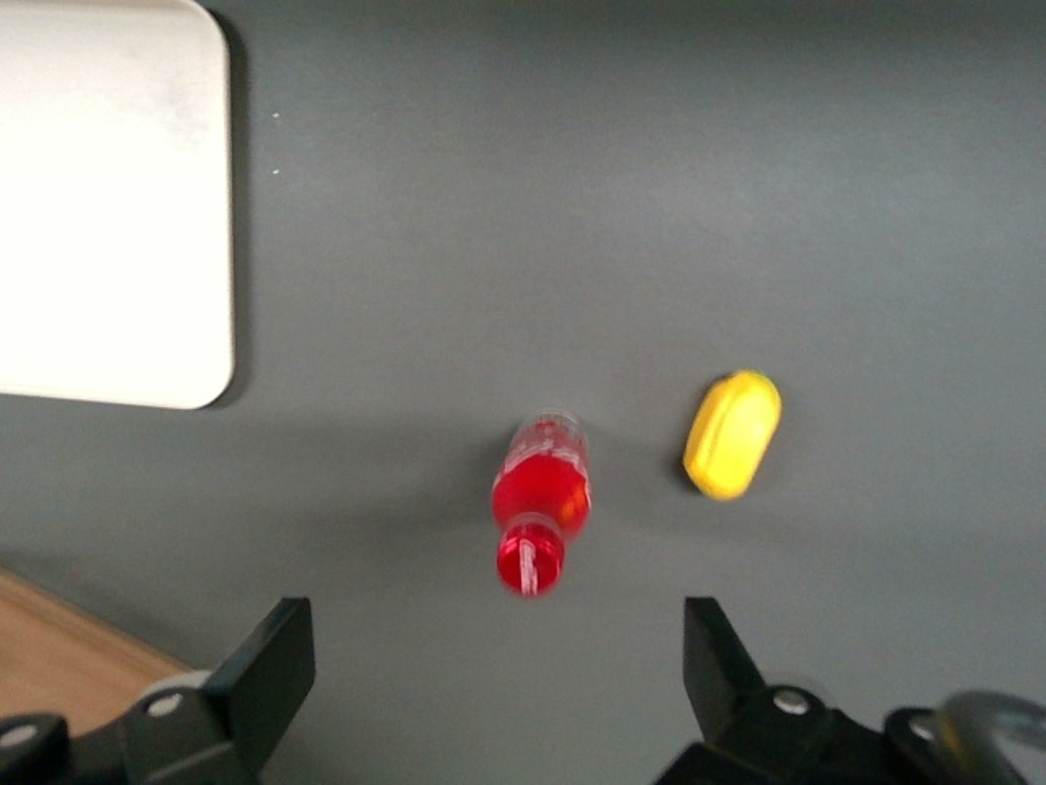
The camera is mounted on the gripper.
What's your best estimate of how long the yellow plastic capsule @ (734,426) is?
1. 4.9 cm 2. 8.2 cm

2

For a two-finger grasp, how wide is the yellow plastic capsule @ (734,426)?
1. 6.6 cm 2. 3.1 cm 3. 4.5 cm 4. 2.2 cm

3

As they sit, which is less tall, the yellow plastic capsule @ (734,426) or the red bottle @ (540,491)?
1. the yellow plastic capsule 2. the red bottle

1

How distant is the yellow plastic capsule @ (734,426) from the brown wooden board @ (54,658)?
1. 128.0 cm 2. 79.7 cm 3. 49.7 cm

3

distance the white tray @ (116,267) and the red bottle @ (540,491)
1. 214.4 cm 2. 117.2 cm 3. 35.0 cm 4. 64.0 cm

3

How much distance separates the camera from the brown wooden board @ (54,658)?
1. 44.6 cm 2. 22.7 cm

1

